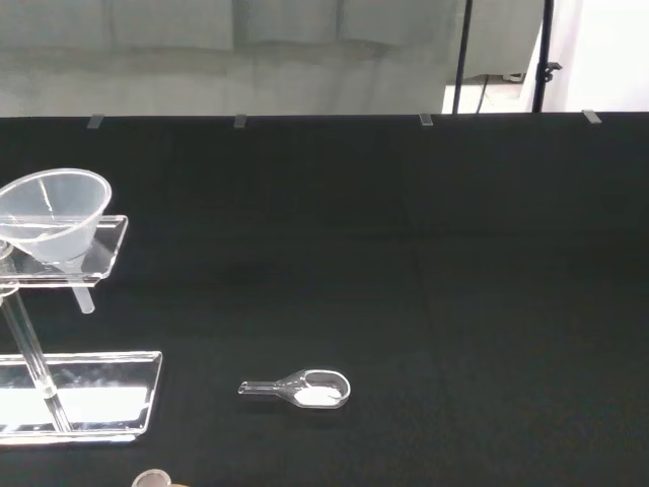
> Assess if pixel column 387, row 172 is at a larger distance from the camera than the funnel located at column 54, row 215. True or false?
true
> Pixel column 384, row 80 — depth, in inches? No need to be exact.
roughly 53 inches
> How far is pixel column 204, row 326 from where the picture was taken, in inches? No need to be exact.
roughly 26 inches
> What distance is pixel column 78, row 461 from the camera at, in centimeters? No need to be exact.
roughly 54 centimeters
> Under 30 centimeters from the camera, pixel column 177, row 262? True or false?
false
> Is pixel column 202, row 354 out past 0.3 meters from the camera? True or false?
true
